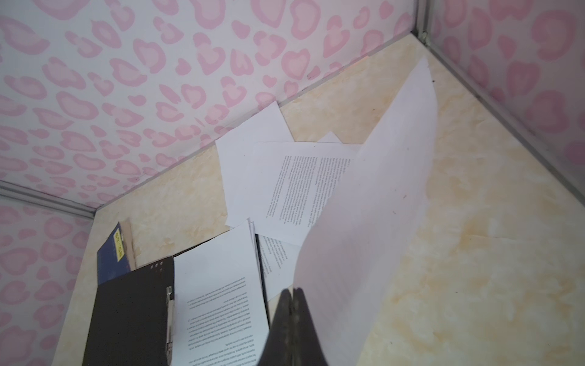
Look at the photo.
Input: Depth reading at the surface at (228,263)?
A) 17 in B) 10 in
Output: A
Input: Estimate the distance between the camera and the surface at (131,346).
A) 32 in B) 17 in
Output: B
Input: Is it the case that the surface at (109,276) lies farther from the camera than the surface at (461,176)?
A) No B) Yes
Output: B
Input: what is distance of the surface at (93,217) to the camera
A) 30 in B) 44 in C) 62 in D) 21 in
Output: A
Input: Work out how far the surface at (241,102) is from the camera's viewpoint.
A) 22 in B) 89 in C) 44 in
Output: A
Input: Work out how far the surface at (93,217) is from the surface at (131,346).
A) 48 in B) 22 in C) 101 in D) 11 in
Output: B
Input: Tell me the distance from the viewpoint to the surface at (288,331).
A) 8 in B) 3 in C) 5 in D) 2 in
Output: B
